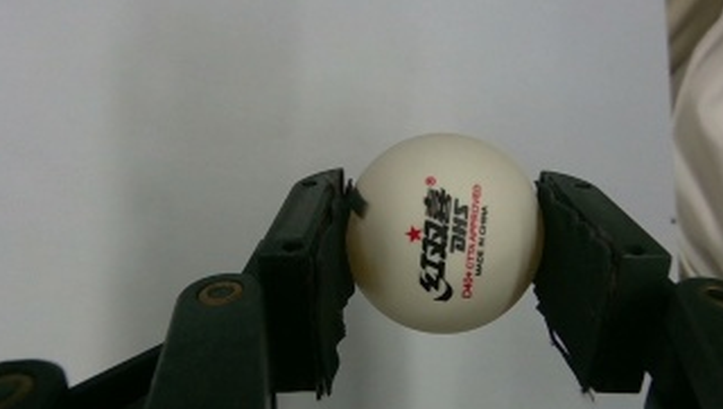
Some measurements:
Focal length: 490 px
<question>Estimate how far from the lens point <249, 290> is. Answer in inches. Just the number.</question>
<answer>3</answer>
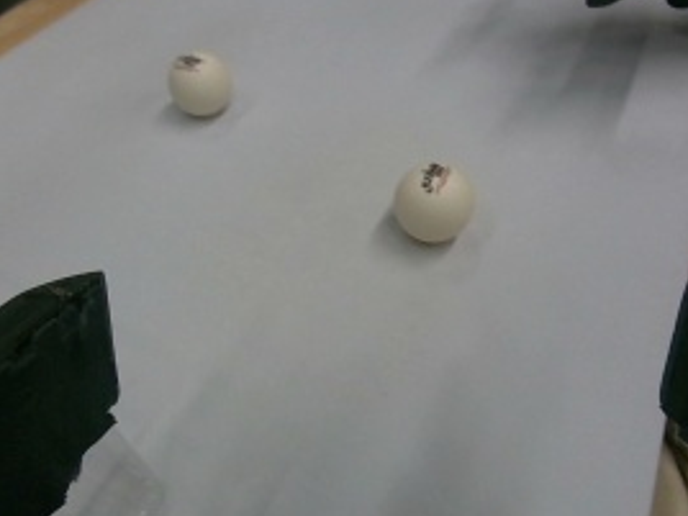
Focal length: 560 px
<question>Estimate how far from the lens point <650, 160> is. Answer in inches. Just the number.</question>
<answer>13</answer>
